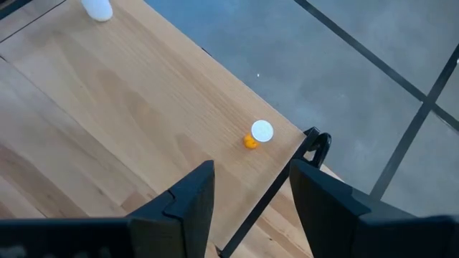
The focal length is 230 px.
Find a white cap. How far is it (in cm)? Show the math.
Location: (262, 127)
Edge pixels: (262, 120), (262, 142)
Size in the image = 142 - 120 = 22 px
Physical size ≈ 2.6 cm
Depth = focal length × physical size / size in the image = 230 × 2.6 / 22 = 27.2 cm
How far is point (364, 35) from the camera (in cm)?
173.5
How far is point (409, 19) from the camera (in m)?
1.86
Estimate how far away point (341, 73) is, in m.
1.60
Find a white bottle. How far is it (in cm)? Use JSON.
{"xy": [104, 13], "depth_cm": 33.1}
